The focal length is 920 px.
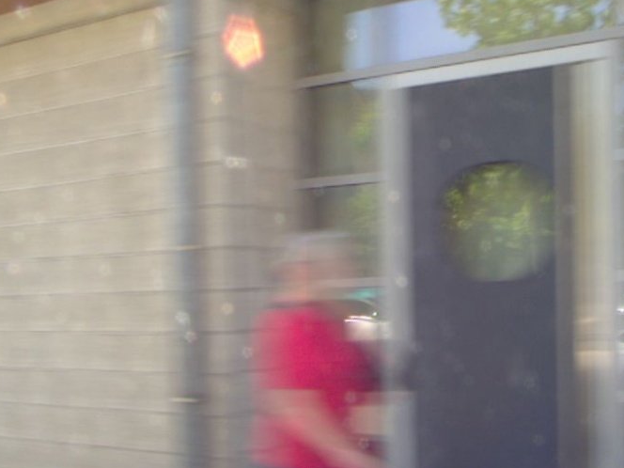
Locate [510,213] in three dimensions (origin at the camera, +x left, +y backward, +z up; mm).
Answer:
(-1002, -4669, 96)

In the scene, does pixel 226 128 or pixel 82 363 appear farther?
pixel 82 363

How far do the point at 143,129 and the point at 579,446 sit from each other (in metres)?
2.64

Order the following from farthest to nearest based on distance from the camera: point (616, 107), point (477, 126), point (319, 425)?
point (477, 126)
point (616, 107)
point (319, 425)

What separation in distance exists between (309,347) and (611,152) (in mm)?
1765

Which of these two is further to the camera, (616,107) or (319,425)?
(616,107)

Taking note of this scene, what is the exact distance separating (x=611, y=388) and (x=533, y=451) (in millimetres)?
474

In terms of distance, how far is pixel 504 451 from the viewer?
437 cm

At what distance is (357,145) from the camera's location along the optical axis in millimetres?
5158

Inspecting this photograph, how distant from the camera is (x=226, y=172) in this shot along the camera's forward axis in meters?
4.59

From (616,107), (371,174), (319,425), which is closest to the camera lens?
(319,425)

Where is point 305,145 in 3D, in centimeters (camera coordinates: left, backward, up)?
(3, -506, 46)

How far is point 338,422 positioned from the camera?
328cm

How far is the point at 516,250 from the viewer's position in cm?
465

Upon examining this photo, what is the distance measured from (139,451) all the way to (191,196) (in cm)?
136

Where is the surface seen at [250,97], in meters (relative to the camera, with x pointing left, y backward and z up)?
(0.31, -4.78, 0.67)

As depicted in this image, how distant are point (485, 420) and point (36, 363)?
2.58 metres

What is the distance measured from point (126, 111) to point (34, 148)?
0.75m

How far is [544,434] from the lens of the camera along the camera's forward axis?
4.26 meters

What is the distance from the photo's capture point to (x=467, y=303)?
14.7 ft

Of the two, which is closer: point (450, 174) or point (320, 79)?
point (450, 174)

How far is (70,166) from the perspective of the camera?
515 cm

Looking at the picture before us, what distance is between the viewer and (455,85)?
15.0 ft
